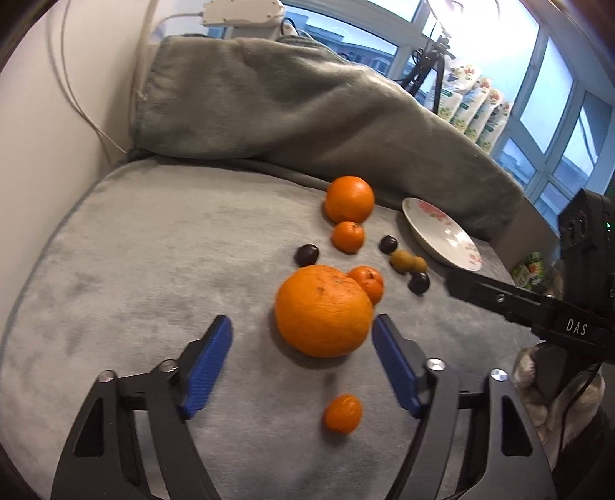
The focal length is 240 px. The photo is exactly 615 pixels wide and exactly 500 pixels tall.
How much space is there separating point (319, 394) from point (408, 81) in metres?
0.52

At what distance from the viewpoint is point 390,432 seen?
130mm

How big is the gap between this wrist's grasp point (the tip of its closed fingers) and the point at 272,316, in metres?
0.06

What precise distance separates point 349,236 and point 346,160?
0.484ft

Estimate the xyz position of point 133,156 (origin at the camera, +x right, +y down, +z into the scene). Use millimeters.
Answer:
(-244, -141, 253)

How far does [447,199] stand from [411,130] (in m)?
0.18

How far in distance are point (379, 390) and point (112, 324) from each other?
8.10 inches

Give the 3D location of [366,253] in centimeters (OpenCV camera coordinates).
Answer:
(7.6, -0.2, 27.8)

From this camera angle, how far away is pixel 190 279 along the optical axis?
17.6cm

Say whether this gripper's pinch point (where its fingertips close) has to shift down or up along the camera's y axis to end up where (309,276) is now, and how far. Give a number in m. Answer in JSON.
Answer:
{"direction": "up", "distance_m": 0.021}

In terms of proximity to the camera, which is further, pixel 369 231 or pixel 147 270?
pixel 369 231

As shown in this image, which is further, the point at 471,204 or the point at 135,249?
the point at 471,204

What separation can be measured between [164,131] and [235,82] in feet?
0.37

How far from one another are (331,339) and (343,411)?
0.05 metres

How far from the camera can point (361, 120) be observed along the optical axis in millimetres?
293

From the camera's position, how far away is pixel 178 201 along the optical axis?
236 mm

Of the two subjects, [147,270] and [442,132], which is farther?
[442,132]

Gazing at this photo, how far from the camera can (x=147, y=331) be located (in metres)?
0.13

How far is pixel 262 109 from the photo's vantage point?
26.5 cm

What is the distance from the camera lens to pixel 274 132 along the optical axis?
0.917 feet

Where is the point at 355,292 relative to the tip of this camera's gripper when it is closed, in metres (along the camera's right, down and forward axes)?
(0.035, -0.010, 0.021)

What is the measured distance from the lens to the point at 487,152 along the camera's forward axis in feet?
1.59

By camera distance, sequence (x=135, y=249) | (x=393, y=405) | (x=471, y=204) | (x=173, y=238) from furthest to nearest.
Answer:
(x=471, y=204) > (x=173, y=238) > (x=135, y=249) > (x=393, y=405)

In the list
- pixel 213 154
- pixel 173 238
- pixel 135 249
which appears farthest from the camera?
pixel 213 154

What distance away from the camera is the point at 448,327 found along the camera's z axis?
23.0 cm

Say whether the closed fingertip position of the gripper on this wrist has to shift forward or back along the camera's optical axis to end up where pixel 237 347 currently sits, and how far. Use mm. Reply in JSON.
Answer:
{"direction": "forward", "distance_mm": 20}

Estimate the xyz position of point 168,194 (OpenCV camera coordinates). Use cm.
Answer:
(-15.7, -7.1, 23.8)
